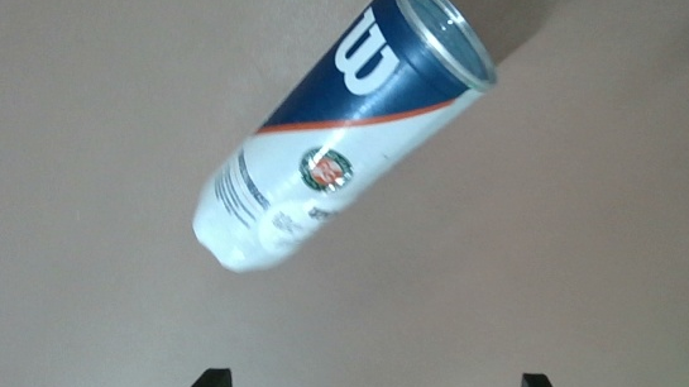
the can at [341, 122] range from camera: 24.9 cm
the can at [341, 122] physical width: 6.5 cm
